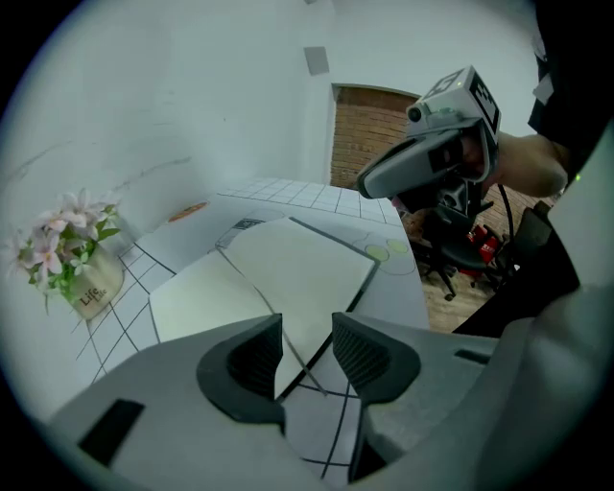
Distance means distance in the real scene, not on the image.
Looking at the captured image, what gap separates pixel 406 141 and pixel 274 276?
0.241 metres

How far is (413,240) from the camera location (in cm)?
148.4

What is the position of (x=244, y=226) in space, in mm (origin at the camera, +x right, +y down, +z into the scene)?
(-141, -37, 299)

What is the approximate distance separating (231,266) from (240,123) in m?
0.599

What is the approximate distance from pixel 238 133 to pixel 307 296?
65.2cm

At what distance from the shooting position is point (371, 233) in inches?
12.11

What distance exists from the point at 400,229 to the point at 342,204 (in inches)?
7.02

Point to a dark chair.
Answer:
(451, 259)

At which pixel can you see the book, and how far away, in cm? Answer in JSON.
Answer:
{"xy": [277, 277], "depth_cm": 20.1}

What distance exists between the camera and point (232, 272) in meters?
0.200

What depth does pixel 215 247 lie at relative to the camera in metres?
0.240

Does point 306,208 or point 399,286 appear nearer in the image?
point 399,286

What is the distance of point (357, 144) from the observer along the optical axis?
3.678 feet

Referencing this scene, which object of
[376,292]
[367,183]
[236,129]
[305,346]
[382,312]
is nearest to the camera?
[367,183]

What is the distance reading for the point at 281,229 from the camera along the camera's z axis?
296mm

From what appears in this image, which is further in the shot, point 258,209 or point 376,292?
point 258,209

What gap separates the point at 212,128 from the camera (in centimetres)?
35.8

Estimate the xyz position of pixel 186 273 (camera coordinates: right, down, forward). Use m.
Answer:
(-0.190, 0.047, 0.183)

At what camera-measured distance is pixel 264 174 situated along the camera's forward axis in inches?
27.79
